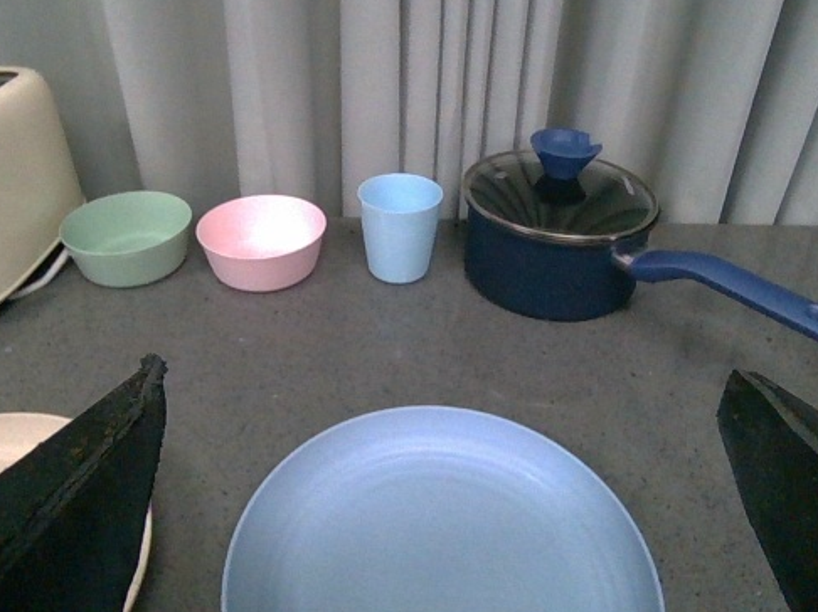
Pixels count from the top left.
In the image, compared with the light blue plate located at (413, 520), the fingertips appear higher.
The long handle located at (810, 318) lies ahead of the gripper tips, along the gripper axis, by 26.4 centimetres.
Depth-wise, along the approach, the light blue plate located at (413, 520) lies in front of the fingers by 18.1 centimetres.
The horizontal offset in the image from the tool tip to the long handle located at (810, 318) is 26.2 centimetres right.
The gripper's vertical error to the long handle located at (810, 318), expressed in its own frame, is 18.5 centimetres down.
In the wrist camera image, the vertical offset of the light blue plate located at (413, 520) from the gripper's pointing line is 27.0 centimetres down.
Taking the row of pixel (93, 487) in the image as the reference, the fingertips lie above it.
